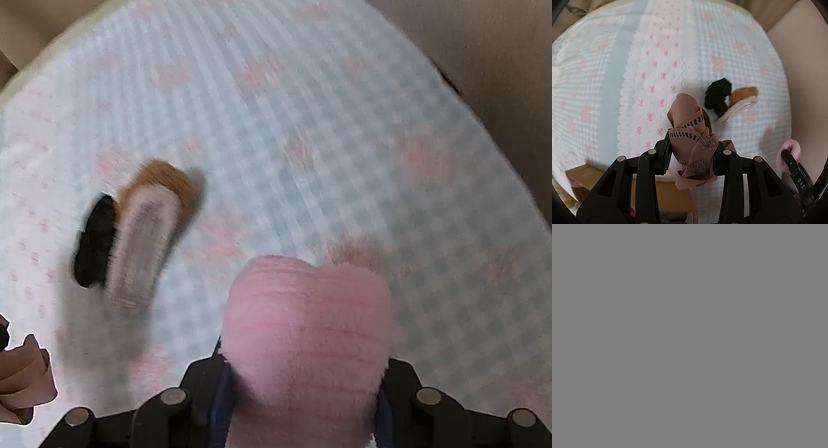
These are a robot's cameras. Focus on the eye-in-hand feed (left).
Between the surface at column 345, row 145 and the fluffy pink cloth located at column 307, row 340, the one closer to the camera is the fluffy pink cloth located at column 307, row 340.
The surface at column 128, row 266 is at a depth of 23 cm.
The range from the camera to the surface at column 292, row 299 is 9 cm.
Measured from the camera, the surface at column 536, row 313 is 16 cm away.
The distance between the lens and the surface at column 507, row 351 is 16 cm.
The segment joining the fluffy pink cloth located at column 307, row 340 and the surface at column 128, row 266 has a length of 19 cm.
